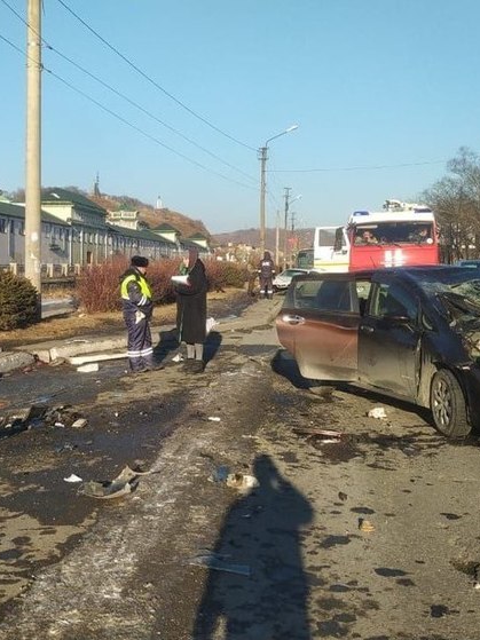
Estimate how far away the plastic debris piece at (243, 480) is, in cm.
569.1
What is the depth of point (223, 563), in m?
4.207
